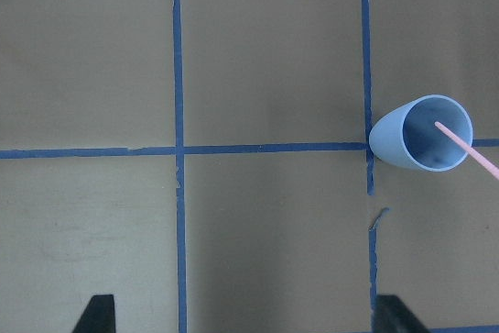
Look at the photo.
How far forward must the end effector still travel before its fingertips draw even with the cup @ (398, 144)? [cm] Close to 28.4 cm.
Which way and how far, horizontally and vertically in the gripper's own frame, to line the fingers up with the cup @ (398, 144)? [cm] Shift 18.5 cm right and 3.6 cm up.
